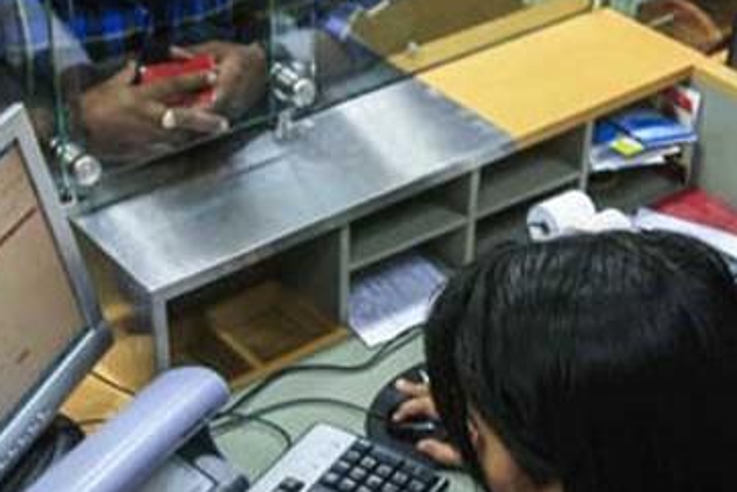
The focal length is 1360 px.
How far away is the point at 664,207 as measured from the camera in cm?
187

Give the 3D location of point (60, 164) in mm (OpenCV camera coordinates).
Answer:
(-332, -92, 1551)

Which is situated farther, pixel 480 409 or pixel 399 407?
pixel 399 407

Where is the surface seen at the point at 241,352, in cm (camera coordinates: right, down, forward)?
(-14, 12, 166)

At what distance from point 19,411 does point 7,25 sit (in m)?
0.44

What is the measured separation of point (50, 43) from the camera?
1.53 m

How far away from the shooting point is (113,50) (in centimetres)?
158

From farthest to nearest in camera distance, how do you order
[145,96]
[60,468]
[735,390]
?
[145,96], [60,468], [735,390]

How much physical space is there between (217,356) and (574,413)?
2.70 ft

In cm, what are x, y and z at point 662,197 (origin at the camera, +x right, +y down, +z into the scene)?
(41, -7, 189)

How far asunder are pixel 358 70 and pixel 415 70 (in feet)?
0.25

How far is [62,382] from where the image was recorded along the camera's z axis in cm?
141

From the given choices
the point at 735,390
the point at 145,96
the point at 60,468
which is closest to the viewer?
the point at 735,390

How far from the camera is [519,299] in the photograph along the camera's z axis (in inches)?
36.7

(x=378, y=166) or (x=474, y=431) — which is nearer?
(x=474, y=431)

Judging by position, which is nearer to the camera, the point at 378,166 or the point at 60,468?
the point at 60,468

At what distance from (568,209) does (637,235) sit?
2.35 ft

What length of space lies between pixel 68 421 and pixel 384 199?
16.2 inches

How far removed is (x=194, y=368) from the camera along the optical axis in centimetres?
145

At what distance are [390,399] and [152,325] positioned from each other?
10.8 inches

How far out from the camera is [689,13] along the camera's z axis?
2.10 m

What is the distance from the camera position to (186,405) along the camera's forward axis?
4.55 ft

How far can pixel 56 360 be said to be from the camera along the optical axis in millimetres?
1419
